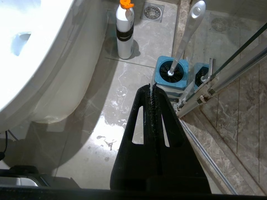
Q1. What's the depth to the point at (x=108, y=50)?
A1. about 30.4 inches

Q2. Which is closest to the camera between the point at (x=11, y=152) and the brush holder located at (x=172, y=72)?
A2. the brush holder located at (x=172, y=72)

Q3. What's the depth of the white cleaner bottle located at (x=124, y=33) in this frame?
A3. about 23.7 inches

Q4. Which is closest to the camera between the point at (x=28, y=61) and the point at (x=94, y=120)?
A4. the point at (x=28, y=61)

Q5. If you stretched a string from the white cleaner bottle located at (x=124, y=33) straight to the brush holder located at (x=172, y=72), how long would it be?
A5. about 8.3 inches

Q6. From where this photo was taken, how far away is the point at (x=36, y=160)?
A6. about 25.1 inches

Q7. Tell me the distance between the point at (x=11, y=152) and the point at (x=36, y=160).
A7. about 4.1 inches

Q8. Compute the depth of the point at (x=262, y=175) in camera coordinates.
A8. about 24.8 inches

